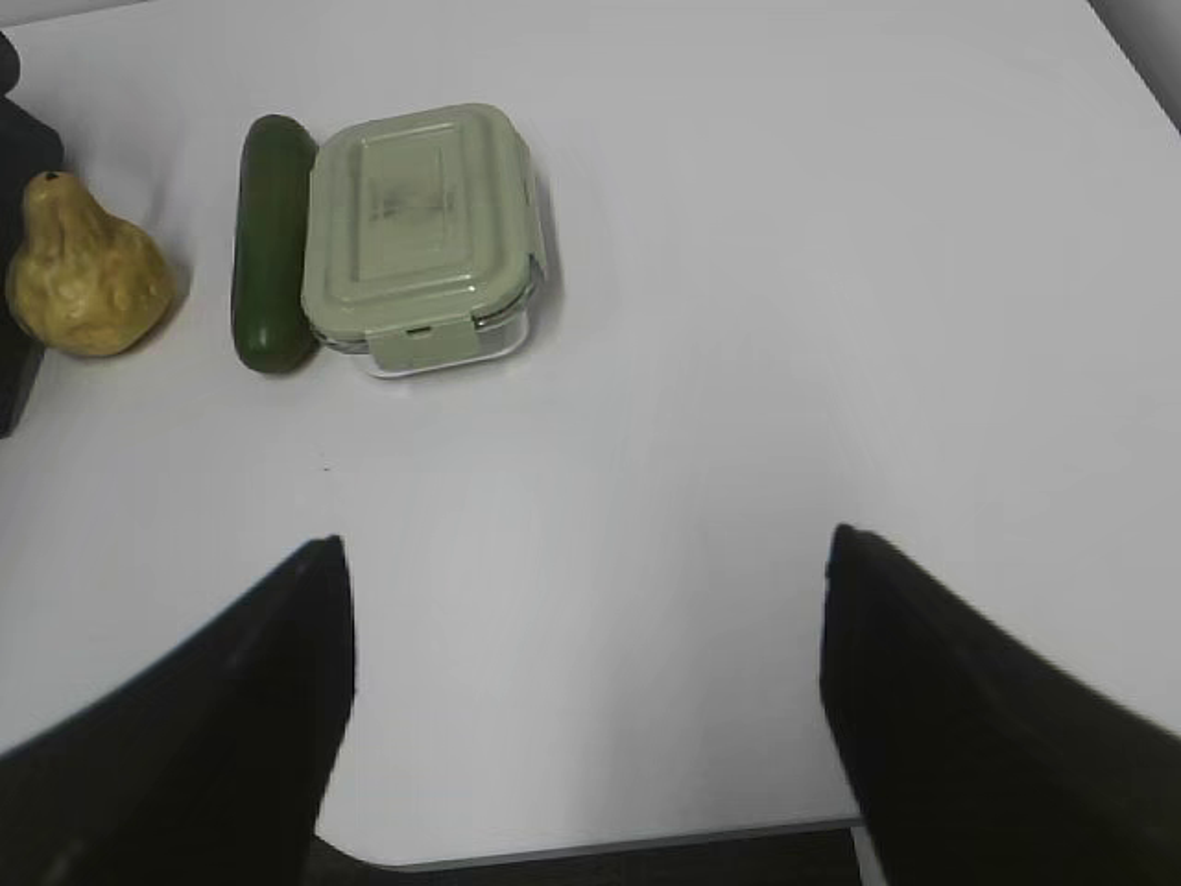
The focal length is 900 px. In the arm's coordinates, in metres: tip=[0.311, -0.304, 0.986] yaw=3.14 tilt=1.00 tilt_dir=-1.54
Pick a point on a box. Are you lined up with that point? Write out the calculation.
Box: at (419, 237)
Going straight down, the gripper lands at: (610, 840)
Offset right in the image ≈ -0.076 m
Offset up in the image ≈ 0.237 m
Image right, in the arm's axes = (cos(yaw), sin(yaw)) = (cos(3.14), sin(3.14)) = (-1.000, 0.002)
Image up, in the arm's axes = (-sin(yaw), cos(yaw)) = (-0.002, -1.000)
Move = offset right * image right + offset up * image up = -0.076 * (-1.000, 0.002) + 0.237 * (-0.002, -1.000) = (0.076, -0.237) m
New position = tip + move = (0.311, -0.304) + (0.076, -0.237) = (0.387, -0.541) m
Length of the move = sqrt(0.076^2 + (-0.237)^2) = 0.249 m
Lined up (within 0.02 m)? 0.249 >= 0.02, so no
